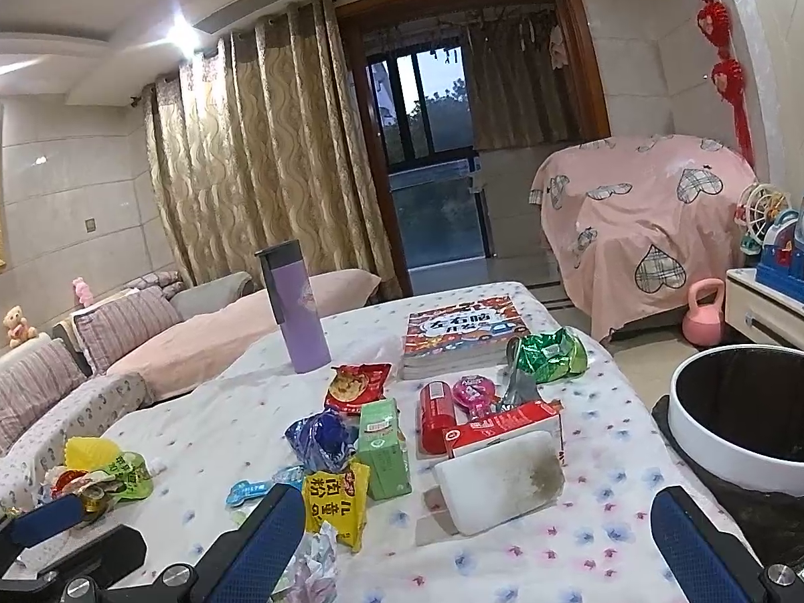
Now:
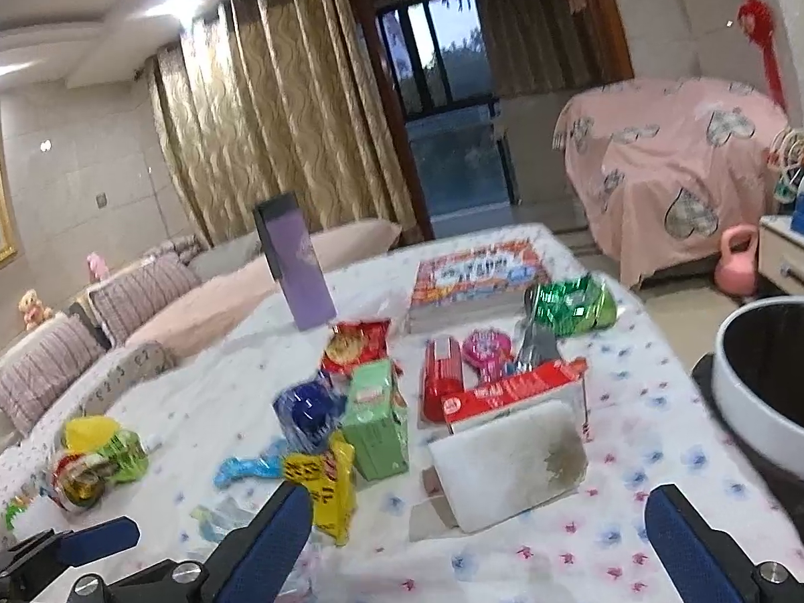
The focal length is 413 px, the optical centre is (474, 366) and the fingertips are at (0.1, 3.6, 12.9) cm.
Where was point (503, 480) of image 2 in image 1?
[496, 493]
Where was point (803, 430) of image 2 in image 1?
[747, 450]
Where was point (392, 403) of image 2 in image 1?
[397, 436]
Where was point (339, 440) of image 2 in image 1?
[356, 461]
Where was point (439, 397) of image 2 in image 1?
[437, 430]
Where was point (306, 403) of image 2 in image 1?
[326, 430]
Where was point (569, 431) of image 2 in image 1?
[549, 455]
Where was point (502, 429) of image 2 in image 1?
[495, 453]
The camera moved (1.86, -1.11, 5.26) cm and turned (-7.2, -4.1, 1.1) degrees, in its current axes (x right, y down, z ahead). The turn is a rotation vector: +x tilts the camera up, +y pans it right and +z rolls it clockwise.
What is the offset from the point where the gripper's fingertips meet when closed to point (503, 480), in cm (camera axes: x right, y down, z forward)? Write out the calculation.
Match in image 1: (496, 493)
Lens distortion: small
Corrected for the turn = (496, 493) rotated by (7.2, 4.1, -1.1) degrees = (527, 438)
Parallax in y = 438 - 480 = -42 px
Pixels from centre = 438 - 366 = 72 px
Depth = (focal length * move down - pixels from centre * move ahead) / parallax = (413 * (-1.11) - 72 * 5.26) / (-42) = (-458.43 - 378.72) / (-42) = -837.15 / (-42) = 19.9 cm
Right of the camera = (x - centre x) * depth / focal length = (503 - 474) * 19.9 / 413 = 1.4 cm
Down from the camera = (y - centre y) * depth / focal length = (480 - 366) * 19.9 / 413 = 5.5 cm
From the fingertips = (right, down, depth) - fingertips = (1.4, 5.5, 19.9) - (0.1, 3.6, 12.9) = (1.3, 1.9, 7.0) cm
If I closed now, would that point be between the fingertips? no
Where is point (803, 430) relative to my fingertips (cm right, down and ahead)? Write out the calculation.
Match in image 1: (747, 450)
Lens distortion: noticeable, but triangulation still works here
Corrected for the turn = (747, 450) rotated by (7.2, 4.1, -1.1) degrees = (788, 394)
Parallax in y = 394 - 430 = -36 px
Pixels from centre = 394 - 366 = 28 px
Depth = (focal length * move down - pixels from centre * move ahead) / parallax = (413 * (-1.11) - 28 * 5.26) / (-36) = (-458.43 - 147.28) / (-36) = -605.71 / (-36) = 16.8 cm
Right of the camera ~ 17.8 cm
Down from the camera ~ 3.4 cm
From the fingertips = (right, down, depth) - fingertips = (17.8, 3.4, 16.8) - (0.1, 3.6, 12.9) = (17.7, -0.2, 3.9) cm
If I closed now, would that point be between the fingertips? no
